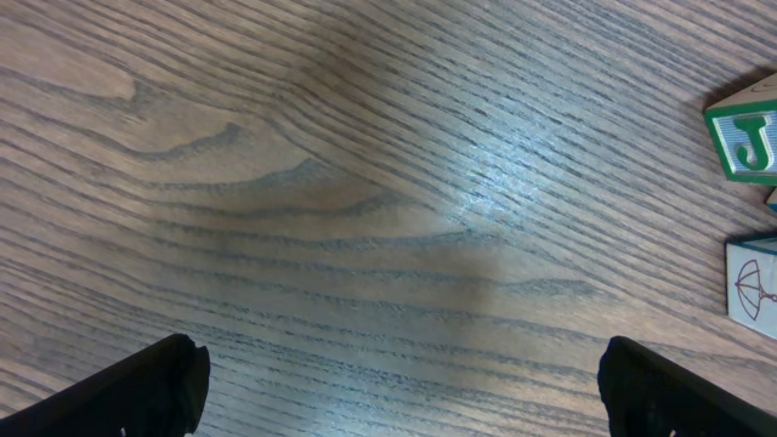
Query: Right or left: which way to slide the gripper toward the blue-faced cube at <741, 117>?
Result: right
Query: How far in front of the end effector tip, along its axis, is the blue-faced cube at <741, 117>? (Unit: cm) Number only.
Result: 5.8
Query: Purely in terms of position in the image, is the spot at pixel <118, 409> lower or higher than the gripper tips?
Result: lower
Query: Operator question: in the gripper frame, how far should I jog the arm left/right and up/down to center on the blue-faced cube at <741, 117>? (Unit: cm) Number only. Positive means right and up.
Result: 11.5, 4.6
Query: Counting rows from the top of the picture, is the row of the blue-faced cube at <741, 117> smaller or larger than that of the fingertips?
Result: smaller
